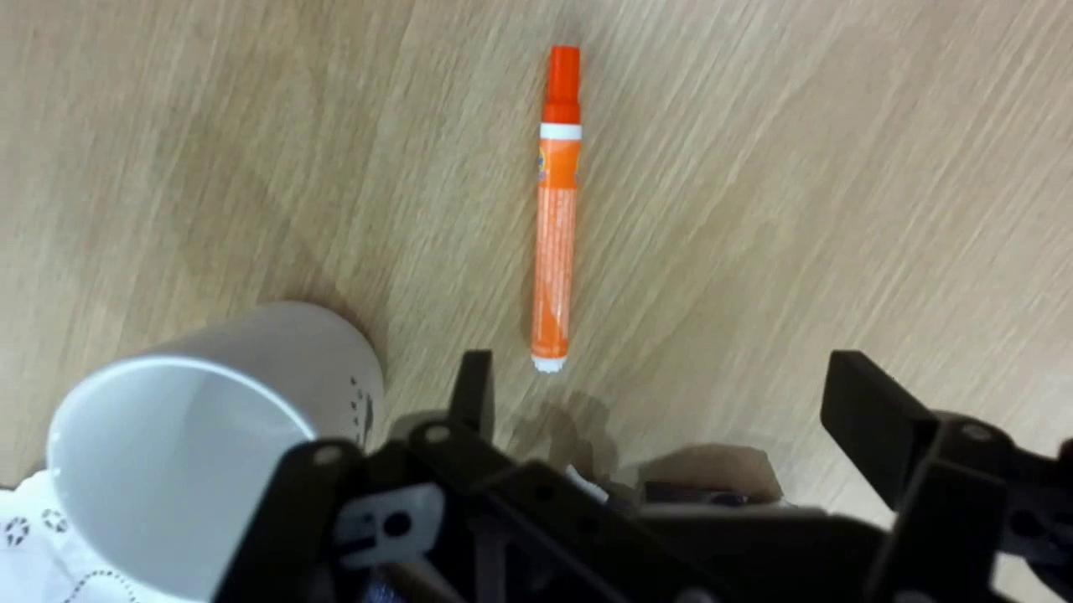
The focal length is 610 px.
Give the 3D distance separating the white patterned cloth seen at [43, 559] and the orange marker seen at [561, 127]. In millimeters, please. 334
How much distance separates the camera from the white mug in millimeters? 233
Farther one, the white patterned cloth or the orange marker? white patterned cloth
